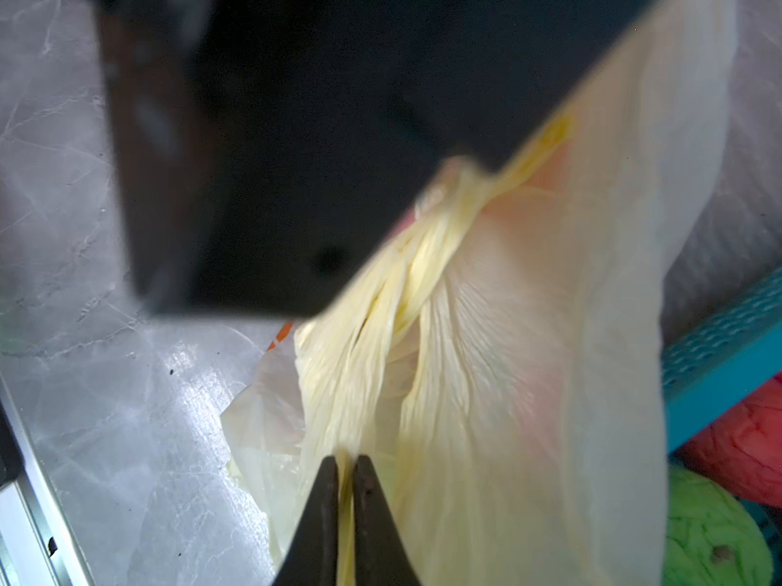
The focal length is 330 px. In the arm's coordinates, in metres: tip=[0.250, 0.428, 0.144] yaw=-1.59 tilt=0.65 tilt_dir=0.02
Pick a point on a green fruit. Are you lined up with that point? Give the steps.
Green fruit: pixel (715, 544)
Where the gripper would land if it went straight down: (348, 475)
Gap right in the picture ≈ 0.165 m
Gap up in the picture ≈ -0.046 m
Picture right, in the arm's axes = (cos(yaw), sin(yaw)) = (cos(-1.59), sin(-1.59)) = (-0.019, -1.000)
Picture up, in the arm's axes = (-sin(yaw), cos(yaw)) = (1.000, -0.019)
Move = gap right × picture right + gap up × picture up = 0.165 × (-0.019, -1.000) + (-0.046) × (1.000, -0.019) = (-0.049, -0.164) m
New position = tip + move = (0.250, 0.428) + (-0.049, -0.164) = (0.201, 0.264) m
Length of the move = √((-0.049)² + (-0.164)²) = 0.171 m
Lined up (within 0.02 m)? 0.171 ≥ 0.02, so no
